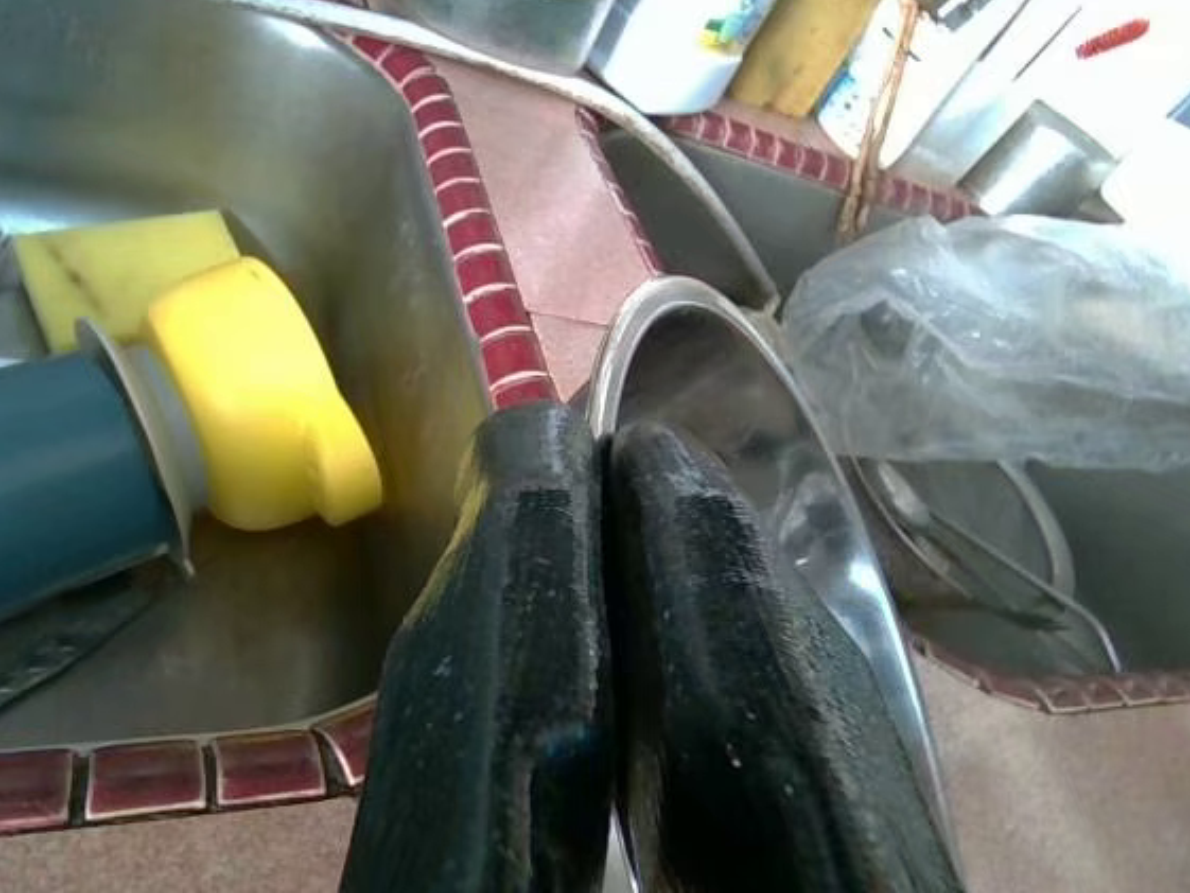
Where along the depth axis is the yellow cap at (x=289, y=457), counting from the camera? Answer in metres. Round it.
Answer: Approximately 0.29 m
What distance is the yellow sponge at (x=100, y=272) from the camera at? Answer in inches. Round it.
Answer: Approximately 15 in
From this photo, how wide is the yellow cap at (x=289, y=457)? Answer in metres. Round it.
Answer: Approximately 0.05 m
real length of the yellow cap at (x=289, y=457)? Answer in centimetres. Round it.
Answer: Approximately 10 cm
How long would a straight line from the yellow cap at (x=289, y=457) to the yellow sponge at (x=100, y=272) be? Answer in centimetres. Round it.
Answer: Approximately 15 cm
